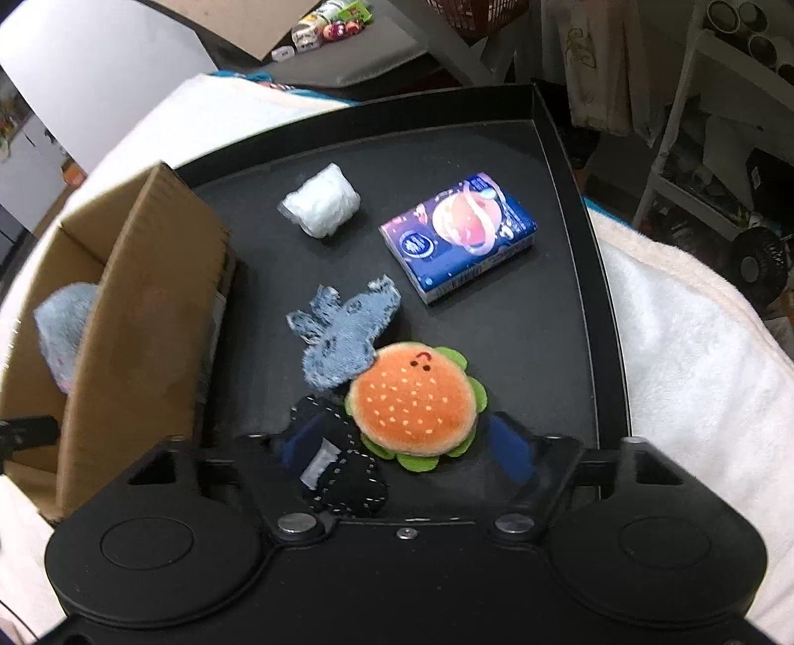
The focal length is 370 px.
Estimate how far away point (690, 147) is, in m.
0.387
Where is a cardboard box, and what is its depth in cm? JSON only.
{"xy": [153, 245], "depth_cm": 16.1}
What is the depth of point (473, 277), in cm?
20.2
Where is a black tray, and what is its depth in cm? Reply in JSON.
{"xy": [533, 325], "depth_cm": 18.4}
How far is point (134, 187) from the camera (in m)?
0.178
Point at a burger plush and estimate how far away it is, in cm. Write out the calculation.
Position in the image: (415, 406)
Opposite edges: (354, 380), (475, 427)
Size in pixels = √((475 - 354)² + (427 - 380)²) = 130 px
Real size ≈ 5.8 cm
Distance from the camera = focal length × real size / size in pixels = 370 × 5.8 / 130 = 16.5 cm
